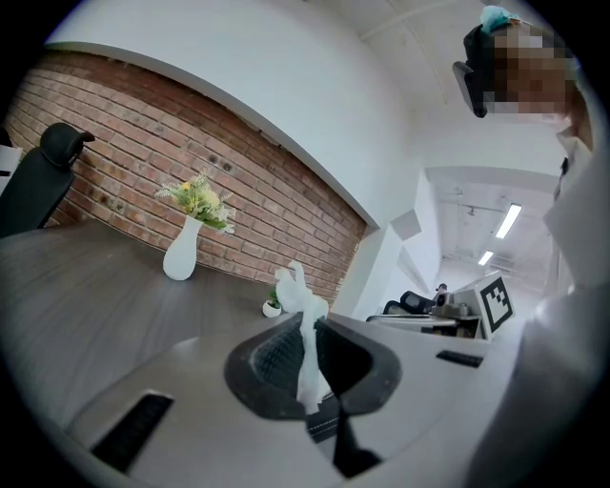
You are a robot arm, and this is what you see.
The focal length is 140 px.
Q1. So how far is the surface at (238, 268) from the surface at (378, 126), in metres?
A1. ~1.372m

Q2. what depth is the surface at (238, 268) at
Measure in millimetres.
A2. ~665mm

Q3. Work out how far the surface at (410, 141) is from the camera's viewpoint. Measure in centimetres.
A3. ~117.5cm

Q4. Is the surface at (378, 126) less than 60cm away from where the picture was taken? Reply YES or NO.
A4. NO

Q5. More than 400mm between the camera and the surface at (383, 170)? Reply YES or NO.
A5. YES

